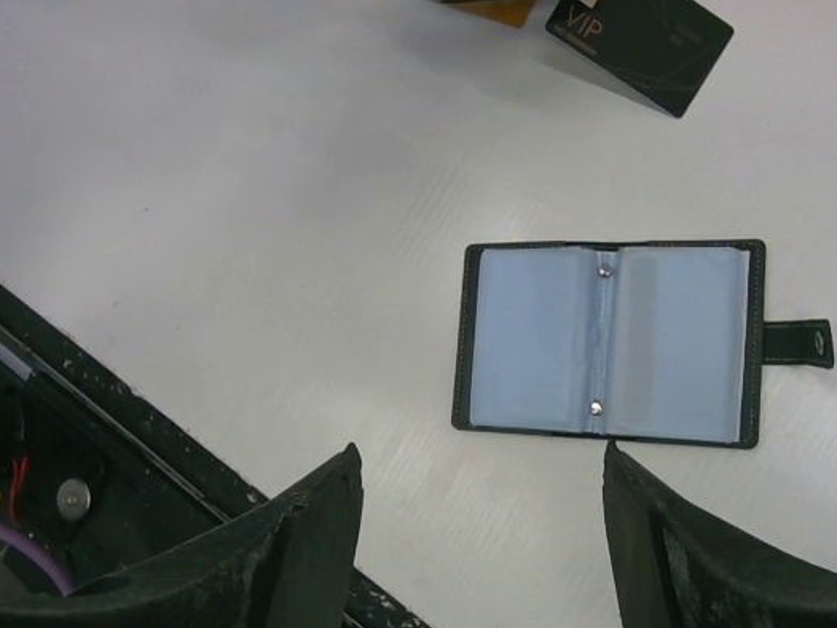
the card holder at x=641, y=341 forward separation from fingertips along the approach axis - 14.0 cm.
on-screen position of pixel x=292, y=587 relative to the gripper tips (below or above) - Below.
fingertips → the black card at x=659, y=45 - 29.0 cm.
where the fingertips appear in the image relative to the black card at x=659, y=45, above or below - Below.
